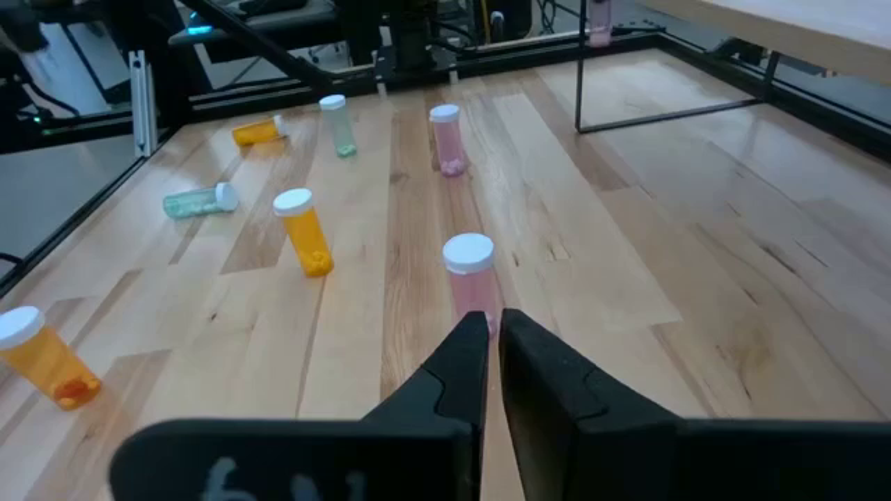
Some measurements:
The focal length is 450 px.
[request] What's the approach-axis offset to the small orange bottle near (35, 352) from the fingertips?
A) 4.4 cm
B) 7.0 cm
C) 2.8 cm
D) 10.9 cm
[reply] D
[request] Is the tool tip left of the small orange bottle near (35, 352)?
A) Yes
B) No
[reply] B
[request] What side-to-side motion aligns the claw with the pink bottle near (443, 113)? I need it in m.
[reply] left 0.018 m
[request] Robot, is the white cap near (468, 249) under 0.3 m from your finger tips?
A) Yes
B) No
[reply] A
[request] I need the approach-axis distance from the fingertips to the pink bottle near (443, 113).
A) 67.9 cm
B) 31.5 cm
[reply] B
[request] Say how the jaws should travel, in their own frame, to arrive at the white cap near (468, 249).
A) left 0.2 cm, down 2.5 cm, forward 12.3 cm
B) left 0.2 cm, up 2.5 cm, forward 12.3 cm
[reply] A
